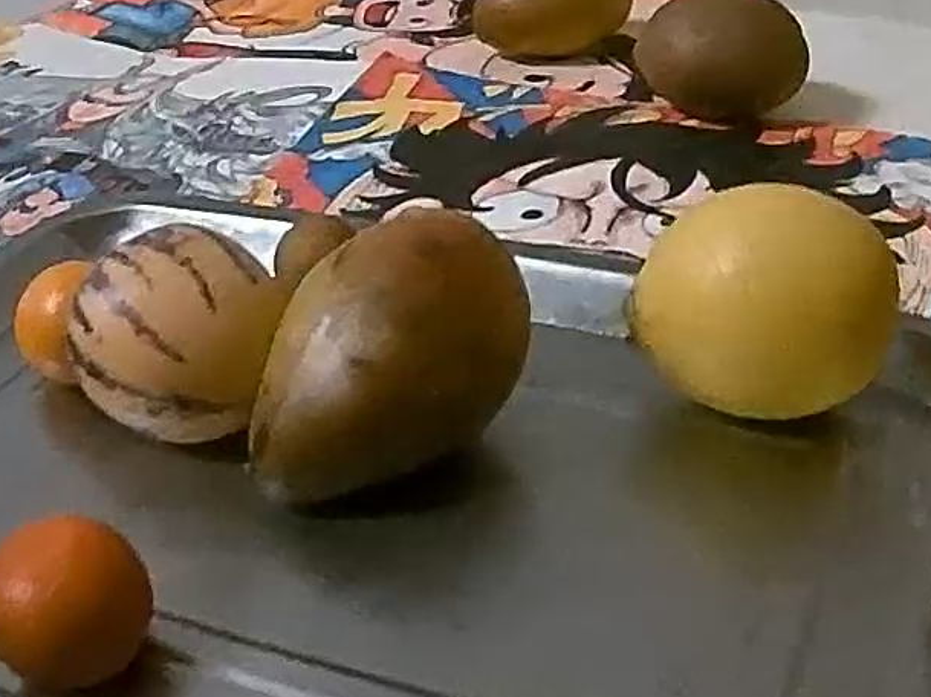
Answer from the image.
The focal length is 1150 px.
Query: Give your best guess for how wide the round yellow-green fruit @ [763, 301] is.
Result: 6.0 cm
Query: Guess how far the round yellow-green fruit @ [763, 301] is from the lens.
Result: 24.5 cm
